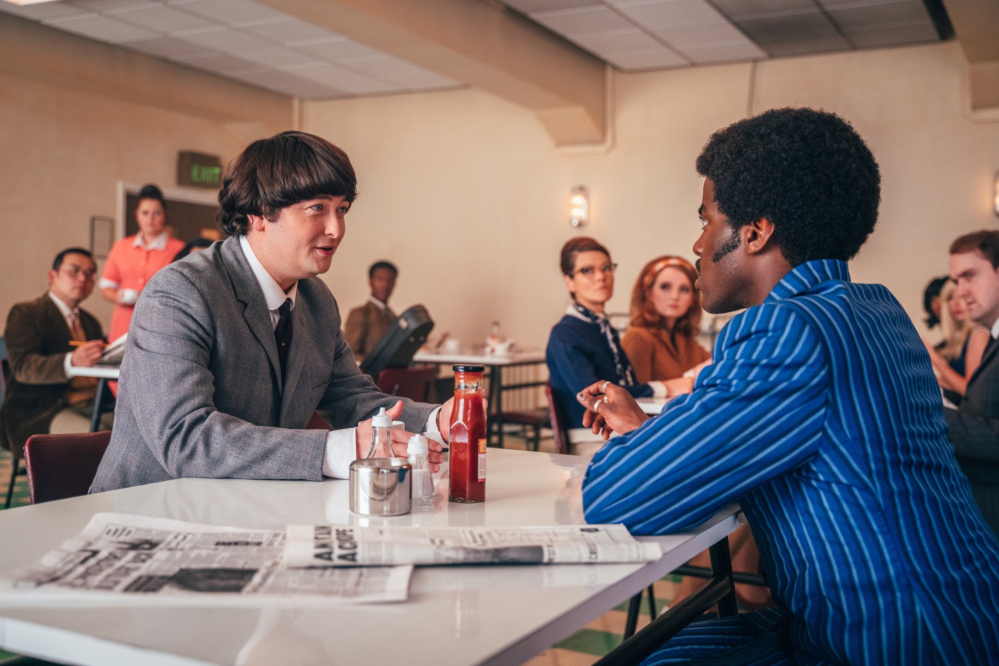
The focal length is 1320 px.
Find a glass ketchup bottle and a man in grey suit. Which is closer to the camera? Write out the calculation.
Glass ketchup bottle: pixel (467, 436), depth ≈ 188.4 cm
Man in grey suit: pixel (251, 338), depth ≈ 225.1 cm
Comparison: 188.4 < 225.1
Closer to the camera: glass ketchup bottle
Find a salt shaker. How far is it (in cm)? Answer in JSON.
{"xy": [420, 470], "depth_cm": 186.1}
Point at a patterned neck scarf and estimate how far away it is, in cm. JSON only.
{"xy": [612, 343], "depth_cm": 386.1}
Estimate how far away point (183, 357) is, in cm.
208.8
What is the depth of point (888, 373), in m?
1.739
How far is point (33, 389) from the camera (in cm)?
410.3
